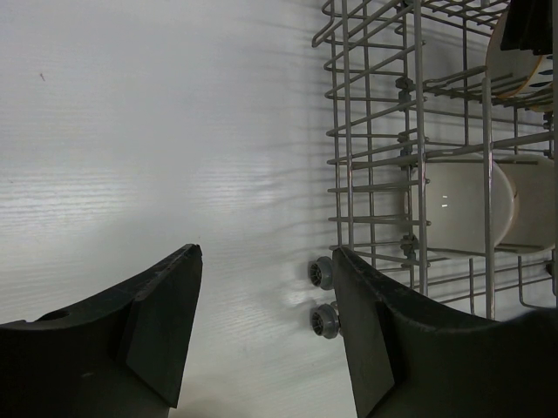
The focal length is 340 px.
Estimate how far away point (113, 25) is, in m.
0.296
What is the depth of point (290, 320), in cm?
36.6
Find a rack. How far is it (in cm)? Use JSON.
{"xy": [380, 150], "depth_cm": 33.7}
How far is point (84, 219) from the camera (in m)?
0.284
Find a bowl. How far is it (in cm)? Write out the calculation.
Pixel: (529, 235)
Edges: (526, 154), (528, 253)
Apparent size = √((528 − 526)² + (253 − 154)²) = 99 px
Physical size ≈ 11.3 cm
Depth = focal length × physical size ÷ apparent size = 340 × 11.3 ÷ 99 = 38.8 cm
